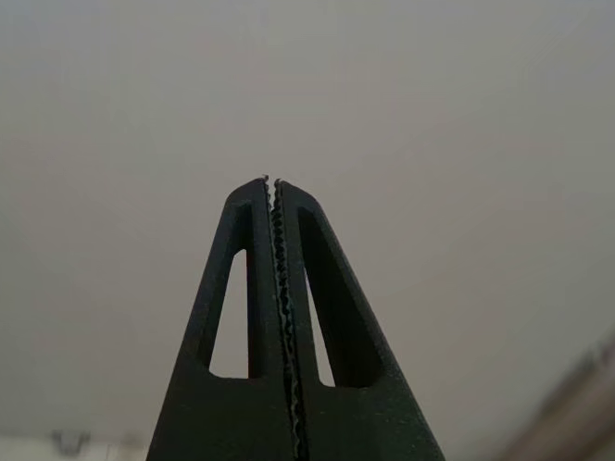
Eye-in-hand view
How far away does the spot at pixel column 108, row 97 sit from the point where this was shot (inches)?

roughly 16.0 in

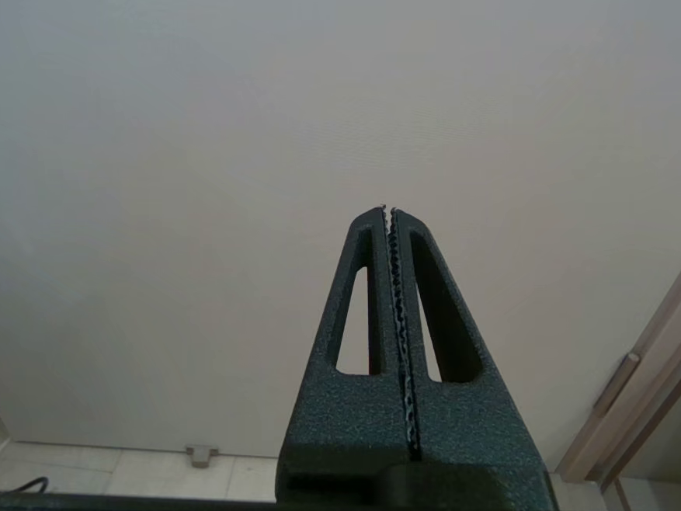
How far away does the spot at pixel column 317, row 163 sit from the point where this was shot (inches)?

roughly 19.4 in

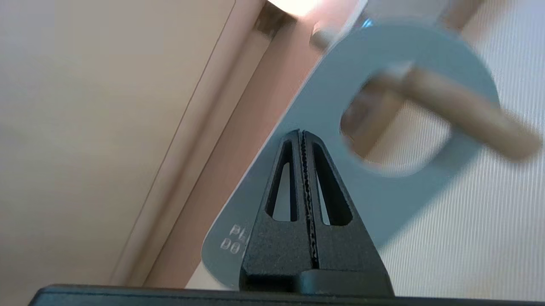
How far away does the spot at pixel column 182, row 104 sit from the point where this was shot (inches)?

roughly 21.2 in

